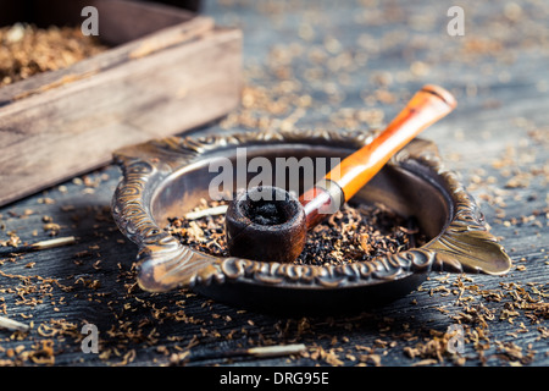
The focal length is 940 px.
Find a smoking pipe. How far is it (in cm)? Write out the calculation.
Pixel: (294, 216)
Endpoints: (231, 253), (453, 97)
Apparent span = sqrt((453 - 231)^2 + (253 - 97)^2) = 271 px
Real span: about 12.0 cm
Distance from the camera = focal length * real span / apparent span = 940 * 12.0 / 271 = 41.6 cm
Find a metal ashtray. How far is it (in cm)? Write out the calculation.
Pixel: (299, 285)
Endpoints: (112, 211), (493, 237)
Apparent span = sqrt((493 - 112)^2 + (237 - 211)^2) = 382 px
Real span: about 16.0 cm
Distance from the camera = focal length * real span / apparent span = 940 * 16.0 / 382 = 39.4 cm
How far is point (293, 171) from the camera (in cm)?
46.3
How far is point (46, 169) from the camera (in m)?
0.491
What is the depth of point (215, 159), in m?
0.451
